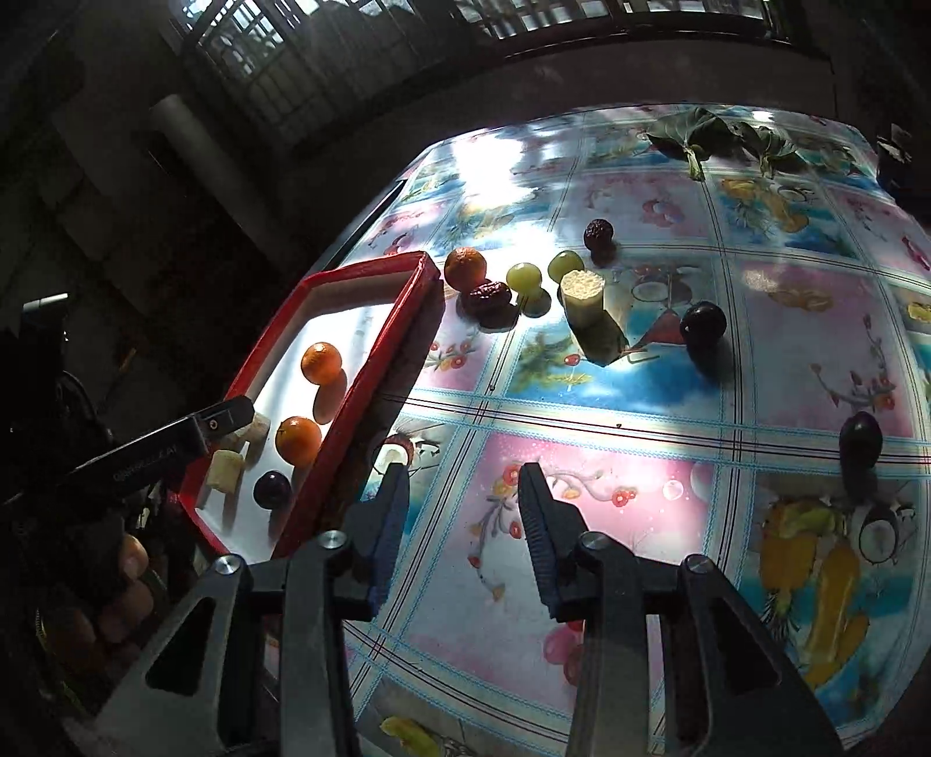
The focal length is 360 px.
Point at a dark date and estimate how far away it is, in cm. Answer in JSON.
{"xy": [598, 232], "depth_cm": 23.3}
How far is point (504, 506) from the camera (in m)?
0.172
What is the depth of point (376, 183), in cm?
147.3
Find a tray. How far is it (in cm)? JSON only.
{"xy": [373, 360], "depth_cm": 24.3}
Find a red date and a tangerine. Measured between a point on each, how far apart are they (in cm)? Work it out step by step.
Red date: at (489, 296), depth ≈ 24.6 cm
Tangerine: at (466, 267), depth ≈ 26.4 cm
Offset in the image plane ≈ 3.2 cm
Depth offset = 26.4 − 24.6 = 1.8 cm
Distance = √(offset in the image plane² + depth offset²) = √(3.2² + 1.8²) = 3.7 cm
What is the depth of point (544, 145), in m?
0.407
